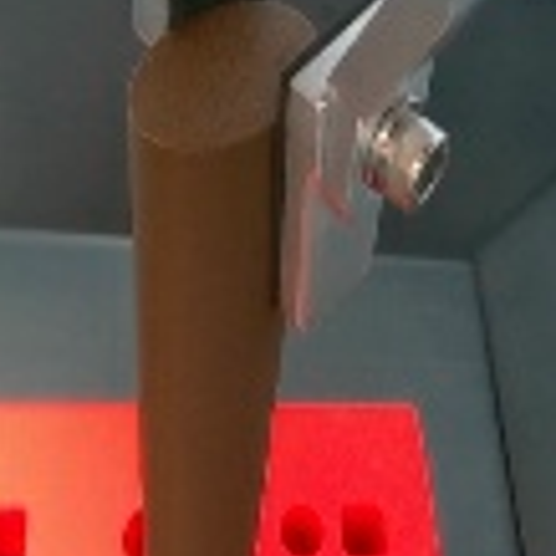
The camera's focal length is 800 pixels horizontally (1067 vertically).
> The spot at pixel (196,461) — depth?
around 0.159 m
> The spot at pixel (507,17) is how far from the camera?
around 0.402 m
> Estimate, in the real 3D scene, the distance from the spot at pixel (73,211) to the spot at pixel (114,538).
around 0.177 m
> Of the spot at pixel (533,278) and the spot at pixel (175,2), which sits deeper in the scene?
the spot at pixel (533,278)
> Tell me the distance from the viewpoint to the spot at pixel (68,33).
around 0.399 m
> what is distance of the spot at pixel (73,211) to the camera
around 0.441 m
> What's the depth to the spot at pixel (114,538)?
around 0.307 m
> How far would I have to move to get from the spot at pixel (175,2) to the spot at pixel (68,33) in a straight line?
around 0.289 m
